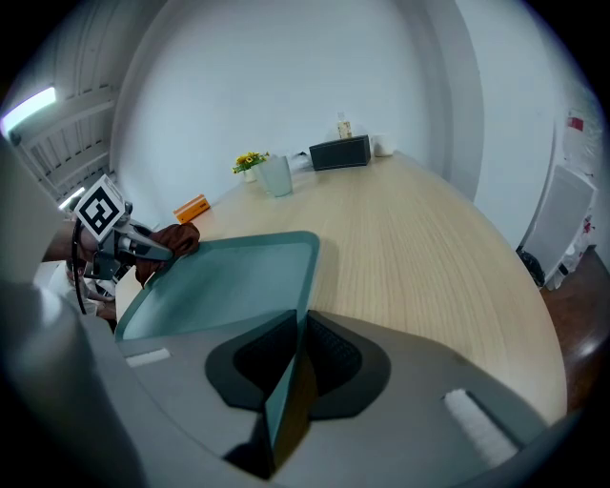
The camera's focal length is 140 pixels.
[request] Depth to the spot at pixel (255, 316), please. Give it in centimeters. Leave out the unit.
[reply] 13
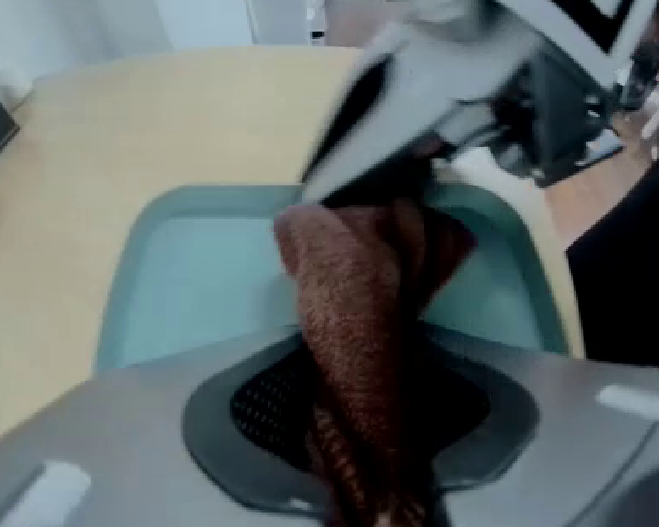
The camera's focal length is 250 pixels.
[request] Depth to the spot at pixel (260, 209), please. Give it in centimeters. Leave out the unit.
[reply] 15
